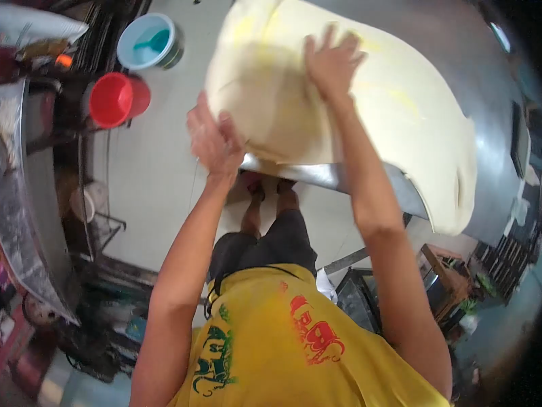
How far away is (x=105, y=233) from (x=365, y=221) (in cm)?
178.3

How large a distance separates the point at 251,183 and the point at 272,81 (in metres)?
0.973

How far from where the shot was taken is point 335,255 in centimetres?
167.8

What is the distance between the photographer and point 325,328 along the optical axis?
21.2cm

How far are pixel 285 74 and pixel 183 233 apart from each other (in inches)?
12.69

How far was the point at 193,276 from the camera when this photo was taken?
10.41 inches

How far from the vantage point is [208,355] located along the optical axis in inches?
7.76

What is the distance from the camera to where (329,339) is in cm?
19.3

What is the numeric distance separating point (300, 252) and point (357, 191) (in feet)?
1.184

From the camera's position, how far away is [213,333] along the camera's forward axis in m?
0.240

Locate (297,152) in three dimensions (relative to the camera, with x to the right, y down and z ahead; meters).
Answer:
(0.050, -0.093, 0.375)

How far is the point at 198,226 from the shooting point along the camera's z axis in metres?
0.299

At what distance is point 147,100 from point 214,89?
1.055 metres

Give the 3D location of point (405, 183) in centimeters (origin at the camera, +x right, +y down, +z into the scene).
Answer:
(35.9, -5.3, 46.0)

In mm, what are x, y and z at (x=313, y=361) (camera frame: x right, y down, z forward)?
(55, 175, 181)

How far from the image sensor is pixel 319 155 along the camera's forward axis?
1.264 ft

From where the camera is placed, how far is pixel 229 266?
2.111 ft
